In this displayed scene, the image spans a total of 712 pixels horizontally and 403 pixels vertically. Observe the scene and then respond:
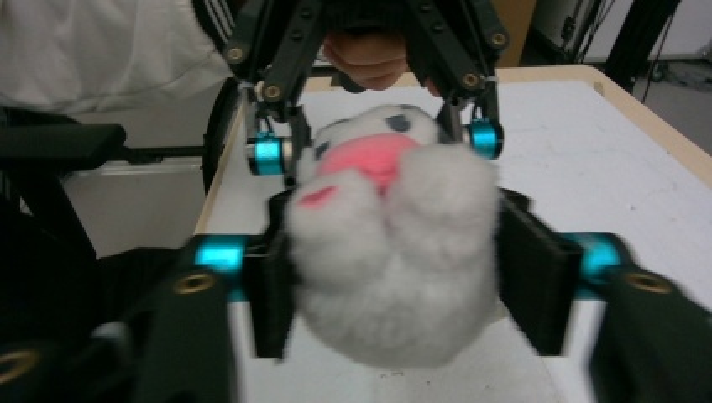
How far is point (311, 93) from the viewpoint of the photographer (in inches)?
21.39

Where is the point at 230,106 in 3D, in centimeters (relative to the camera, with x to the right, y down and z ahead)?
(-15.8, -11.9, 46.0)

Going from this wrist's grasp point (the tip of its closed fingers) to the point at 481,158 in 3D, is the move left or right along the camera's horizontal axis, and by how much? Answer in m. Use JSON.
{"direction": "right", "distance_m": 0.017}

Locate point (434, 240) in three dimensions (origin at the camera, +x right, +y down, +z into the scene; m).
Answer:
(0.015, 0.008, 0.069)

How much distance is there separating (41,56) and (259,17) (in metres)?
0.277

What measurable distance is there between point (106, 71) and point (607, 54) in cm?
200.2

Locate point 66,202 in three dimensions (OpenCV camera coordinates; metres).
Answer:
(-0.459, 0.003, 0.573)

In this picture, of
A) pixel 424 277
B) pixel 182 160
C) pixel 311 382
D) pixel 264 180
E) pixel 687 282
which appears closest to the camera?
pixel 424 277

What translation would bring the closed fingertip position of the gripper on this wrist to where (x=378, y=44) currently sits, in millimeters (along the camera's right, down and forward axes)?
(2, -84, 69)

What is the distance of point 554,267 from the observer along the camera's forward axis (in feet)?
0.224

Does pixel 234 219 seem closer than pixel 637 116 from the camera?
Yes

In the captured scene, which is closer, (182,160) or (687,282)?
(687,282)

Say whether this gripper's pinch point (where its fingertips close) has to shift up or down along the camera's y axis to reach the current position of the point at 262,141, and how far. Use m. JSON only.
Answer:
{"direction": "up", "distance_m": 0.029}

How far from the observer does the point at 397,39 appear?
0.181 m

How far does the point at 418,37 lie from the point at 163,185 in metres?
1.552

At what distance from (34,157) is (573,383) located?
0.631 m

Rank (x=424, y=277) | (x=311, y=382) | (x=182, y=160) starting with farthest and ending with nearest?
1. (x=182, y=160)
2. (x=311, y=382)
3. (x=424, y=277)

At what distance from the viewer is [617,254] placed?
2.99 inches

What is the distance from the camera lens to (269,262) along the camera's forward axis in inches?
2.75

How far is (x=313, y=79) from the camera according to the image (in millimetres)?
586

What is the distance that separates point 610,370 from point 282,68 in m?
0.133

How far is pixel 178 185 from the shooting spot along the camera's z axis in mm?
1474

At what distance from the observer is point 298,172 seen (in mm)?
127

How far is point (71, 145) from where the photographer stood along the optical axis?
1.595ft

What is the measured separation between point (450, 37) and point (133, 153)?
176.8 centimetres

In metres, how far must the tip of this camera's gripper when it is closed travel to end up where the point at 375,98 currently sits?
0.441

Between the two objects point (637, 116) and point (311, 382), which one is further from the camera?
point (637, 116)
